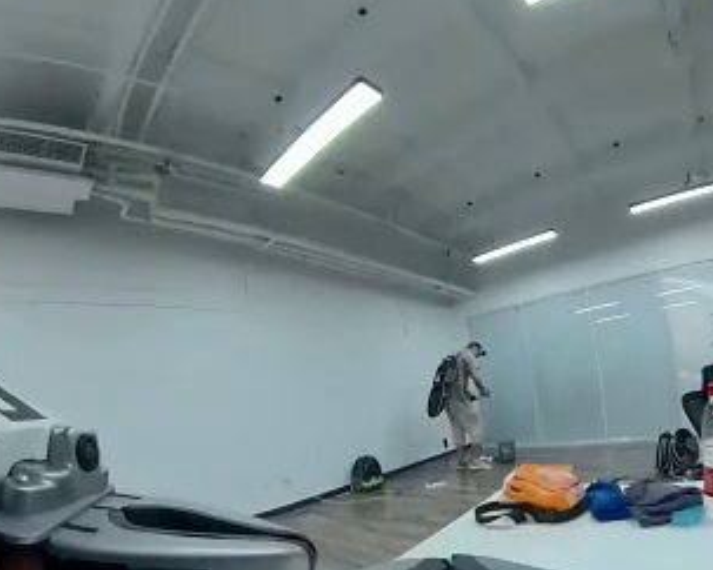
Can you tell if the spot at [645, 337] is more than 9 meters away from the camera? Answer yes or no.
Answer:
No.
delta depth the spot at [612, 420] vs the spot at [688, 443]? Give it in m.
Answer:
1.69 meters.
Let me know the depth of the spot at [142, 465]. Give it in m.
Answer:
2.77 meters.
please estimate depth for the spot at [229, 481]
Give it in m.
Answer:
3.16 meters.
